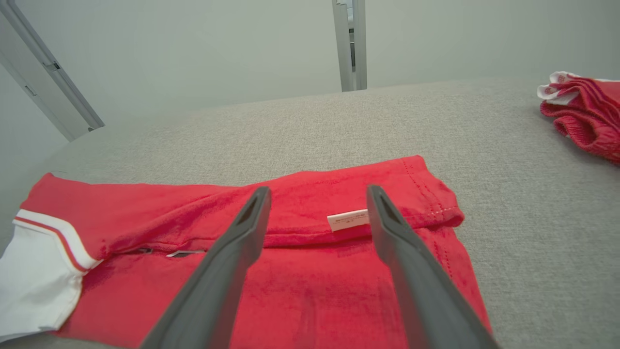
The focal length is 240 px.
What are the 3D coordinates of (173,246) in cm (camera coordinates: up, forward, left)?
(-6.1, 19.2, 11.0)

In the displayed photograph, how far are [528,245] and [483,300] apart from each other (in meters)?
0.06

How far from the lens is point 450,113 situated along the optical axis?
29.3 centimetres

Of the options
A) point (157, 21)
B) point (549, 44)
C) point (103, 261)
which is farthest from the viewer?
point (157, 21)

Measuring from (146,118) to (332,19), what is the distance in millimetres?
516

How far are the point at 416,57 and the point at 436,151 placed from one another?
0.53 meters

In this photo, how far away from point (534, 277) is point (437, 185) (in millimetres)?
82

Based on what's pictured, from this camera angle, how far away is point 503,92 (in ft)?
1.06

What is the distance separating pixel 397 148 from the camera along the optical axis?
0.837ft

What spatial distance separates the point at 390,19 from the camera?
601 millimetres

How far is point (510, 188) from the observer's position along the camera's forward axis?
0.20m

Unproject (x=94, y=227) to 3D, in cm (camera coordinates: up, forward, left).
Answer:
(-5.0, 20.9, 19.3)

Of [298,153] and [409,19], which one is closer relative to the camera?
[298,153]

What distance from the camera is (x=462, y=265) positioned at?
0.14 metres

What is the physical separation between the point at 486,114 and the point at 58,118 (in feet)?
4.07

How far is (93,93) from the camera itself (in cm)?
86.3

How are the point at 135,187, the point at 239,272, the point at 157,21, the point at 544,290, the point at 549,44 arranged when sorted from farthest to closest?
the point at 157,21 → the point at 549,44 → the point at 135,187 → the point at 544,290 → the point at 239,272

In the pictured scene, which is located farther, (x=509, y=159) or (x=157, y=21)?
(x=157, y=21)

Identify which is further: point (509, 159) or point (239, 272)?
point (509, 159)

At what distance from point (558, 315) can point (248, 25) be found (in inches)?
30.85

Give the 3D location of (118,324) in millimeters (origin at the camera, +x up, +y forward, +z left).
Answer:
(-110, 164, 137)

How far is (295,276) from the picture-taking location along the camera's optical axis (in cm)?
16.3

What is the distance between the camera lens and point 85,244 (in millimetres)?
192
